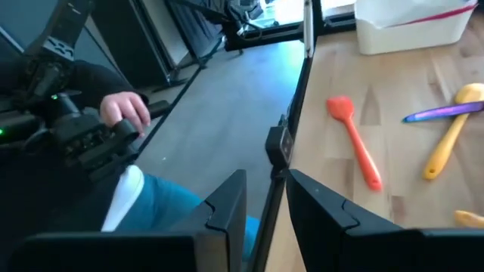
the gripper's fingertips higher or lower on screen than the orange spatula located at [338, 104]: lower
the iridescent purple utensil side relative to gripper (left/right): right
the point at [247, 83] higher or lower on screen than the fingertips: higher
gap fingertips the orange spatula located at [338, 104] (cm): 38
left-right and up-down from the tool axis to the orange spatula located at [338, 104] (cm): right 16 / down 5
